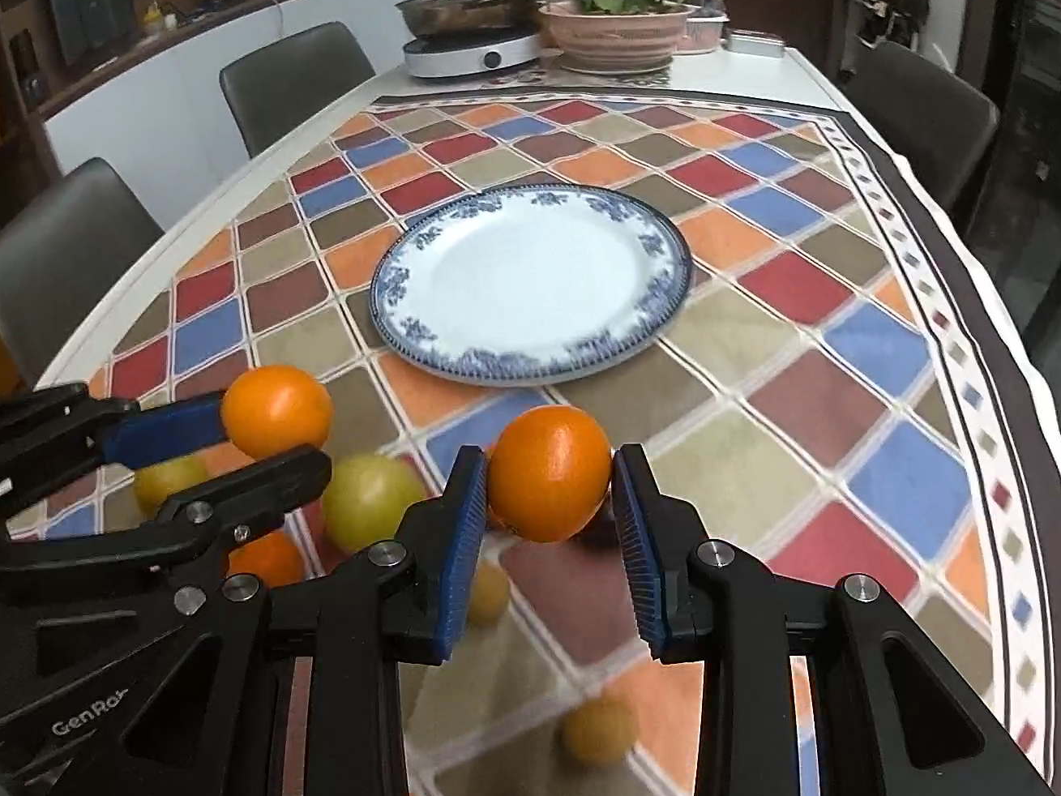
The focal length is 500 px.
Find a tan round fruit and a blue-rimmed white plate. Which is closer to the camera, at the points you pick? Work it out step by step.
Tan round fruit: pixel (491, 585), depth ≈ 17.3 cm
Blue-rimmed white plate: pixel (523, 285), depth ≈ 33.1 cm
Comparison: 17.3 < 33.1
Closer: tan round fruit
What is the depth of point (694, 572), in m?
0.07
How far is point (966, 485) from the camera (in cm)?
19.2
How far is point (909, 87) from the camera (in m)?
0.53
